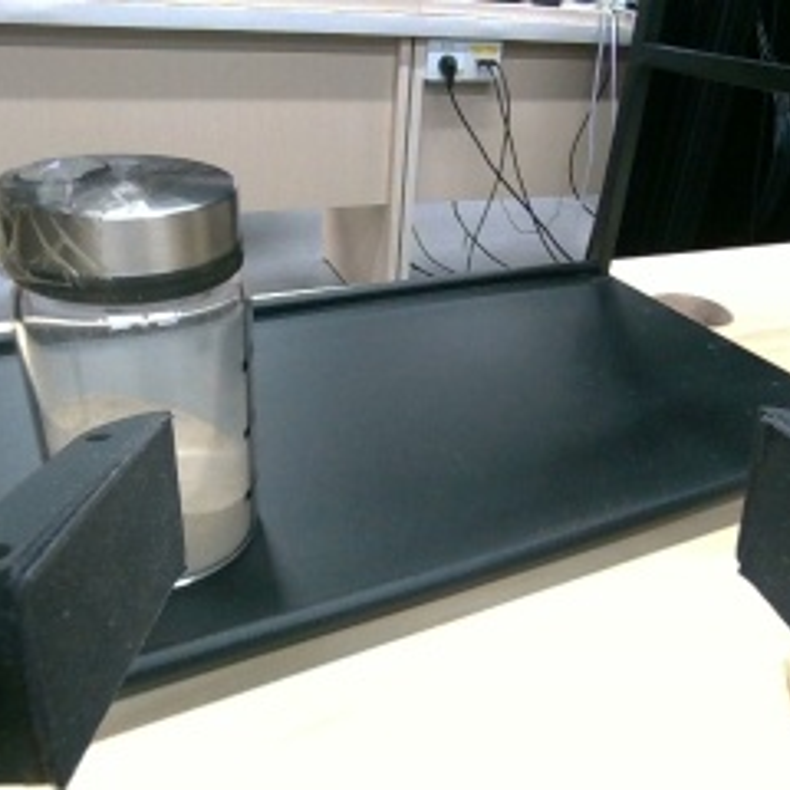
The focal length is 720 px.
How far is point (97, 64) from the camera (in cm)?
128.1
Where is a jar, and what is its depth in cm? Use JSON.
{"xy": [116, 238], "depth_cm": 14.8}
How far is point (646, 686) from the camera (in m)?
0.193
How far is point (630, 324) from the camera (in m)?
0.376
